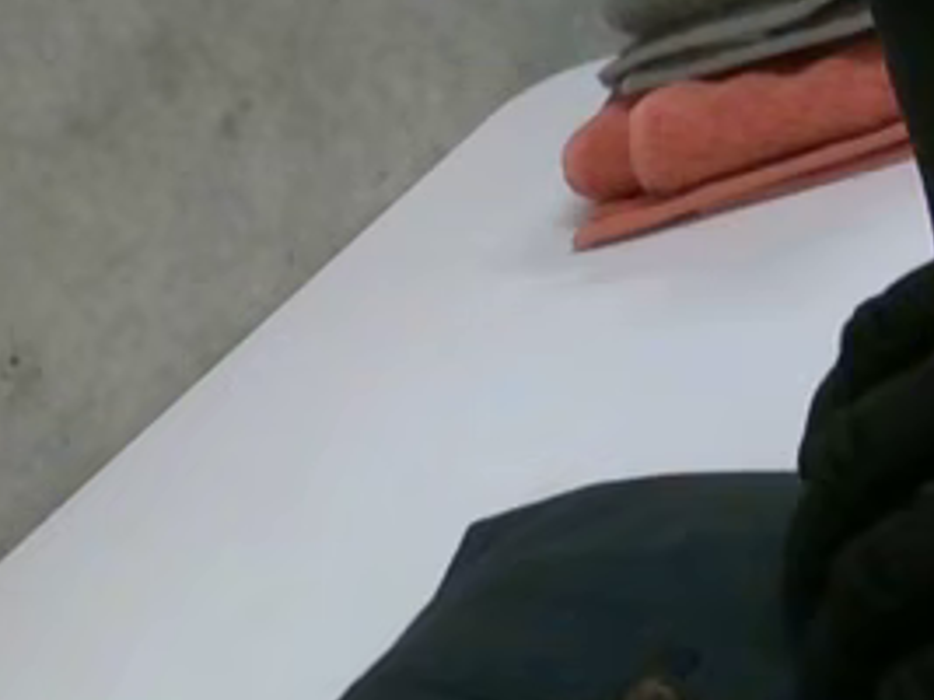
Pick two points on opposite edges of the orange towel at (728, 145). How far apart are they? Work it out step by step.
True size ≈ 5.4 cm
Edges: (710, 77), (744, 202)
Apparent size = √((744 − 710)² + (202 − 77)²) = 130 px
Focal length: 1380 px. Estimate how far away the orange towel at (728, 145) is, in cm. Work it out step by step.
Depth = focal length × true size ÷ apparent size = 1380 × 5.4 ÷ 130 = 57.3 cm
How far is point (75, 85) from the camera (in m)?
0.772
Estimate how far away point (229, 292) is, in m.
0.825
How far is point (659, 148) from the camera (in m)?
0.580
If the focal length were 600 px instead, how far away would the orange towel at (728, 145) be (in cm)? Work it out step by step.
Depth = focal length × true size ÷ apparent size = 600 × 5.4 ÷ 130 = 24.9 cm
